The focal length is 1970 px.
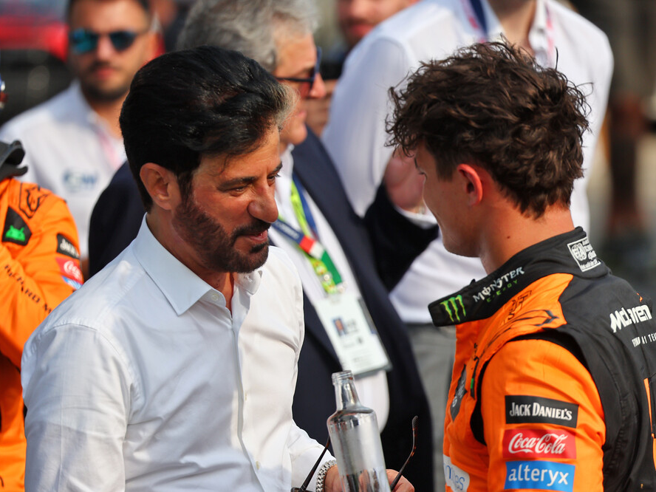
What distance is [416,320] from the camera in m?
7.82

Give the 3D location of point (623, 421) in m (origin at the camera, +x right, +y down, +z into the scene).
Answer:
(0.58, 0.35, 3.89)

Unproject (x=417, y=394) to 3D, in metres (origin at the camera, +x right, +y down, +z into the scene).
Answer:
(0.30, 0.50, 6.62)

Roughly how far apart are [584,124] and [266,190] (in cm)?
77

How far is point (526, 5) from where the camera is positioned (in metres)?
7.75

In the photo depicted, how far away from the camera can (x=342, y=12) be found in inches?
418

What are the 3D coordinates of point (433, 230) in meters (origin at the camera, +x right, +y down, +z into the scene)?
(0.37, -0.05, 6.91)

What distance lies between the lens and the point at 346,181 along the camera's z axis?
25.5 ft

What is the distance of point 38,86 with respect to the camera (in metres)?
20.1

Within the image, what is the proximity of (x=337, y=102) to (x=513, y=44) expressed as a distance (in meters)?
3.15

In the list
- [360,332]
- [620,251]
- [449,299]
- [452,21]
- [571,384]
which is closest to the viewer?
[571,384]

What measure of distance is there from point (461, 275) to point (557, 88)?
338cm

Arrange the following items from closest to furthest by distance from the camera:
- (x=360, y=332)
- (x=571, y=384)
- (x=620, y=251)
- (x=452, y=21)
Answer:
1. (x=571, y=384)
2. (x=360, y=332)
3. (x=452, y=21)
4. (x=620, y=251)

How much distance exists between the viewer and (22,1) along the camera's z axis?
21985mm

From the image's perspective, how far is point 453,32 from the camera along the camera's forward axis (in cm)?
761

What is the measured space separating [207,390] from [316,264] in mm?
2278

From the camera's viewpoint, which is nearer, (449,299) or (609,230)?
(449,299)

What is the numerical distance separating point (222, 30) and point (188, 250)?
95.4 inches

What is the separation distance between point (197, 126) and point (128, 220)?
152cm

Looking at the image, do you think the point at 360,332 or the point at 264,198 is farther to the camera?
the point at 360,332

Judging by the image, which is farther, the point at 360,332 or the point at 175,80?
the point at 360,332

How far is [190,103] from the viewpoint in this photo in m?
4.10

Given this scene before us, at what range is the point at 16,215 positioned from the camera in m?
5.46
